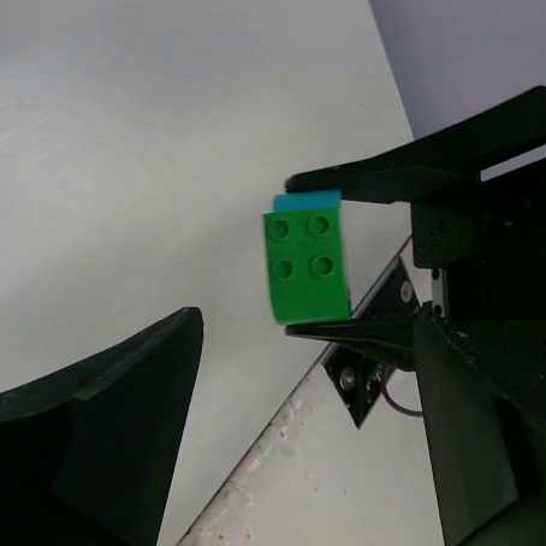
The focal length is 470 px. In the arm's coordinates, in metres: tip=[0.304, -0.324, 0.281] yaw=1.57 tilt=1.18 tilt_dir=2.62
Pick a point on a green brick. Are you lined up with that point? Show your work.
Green brick: pixel (304, 248)
Spot straight below the gripper: (21, 300)
Offset right in the image ≈ 0.028 m
Offset up in the image ≈ 0.025 m
Image right, in the arm's axes = (cos(yaw), sin(yaw)) = (cos(1.57), sin(1.57)) = (0.001, 1.000)
Image up, in the arm's axes = (-sin(yaw), cos(yaw)) = (-1.000, 0.001)
Move = offset right × image right + offset up × image up = 0.028 × (0.001, 1.000) + 0.025 × (-1.000, 0.001) = (-0.025, 0.028) m
Goal = tip + move = (0.304, -0.324) + (-0.025, 0.028) = (0.279, -0.296) m
Length of the move = √((-0.025)² + 0.028²) = 0.038 m
Lined up (within 0.02 m)? 0.038 ≥ 0.02, so no
